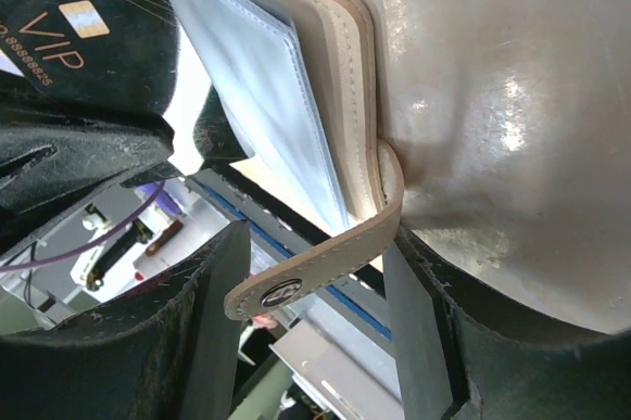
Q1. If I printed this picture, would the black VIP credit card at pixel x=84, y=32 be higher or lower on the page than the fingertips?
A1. higher

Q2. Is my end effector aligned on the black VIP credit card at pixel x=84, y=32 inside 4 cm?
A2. no

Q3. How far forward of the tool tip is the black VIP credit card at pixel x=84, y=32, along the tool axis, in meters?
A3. 0.031 m

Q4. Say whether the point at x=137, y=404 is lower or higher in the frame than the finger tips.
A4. lower

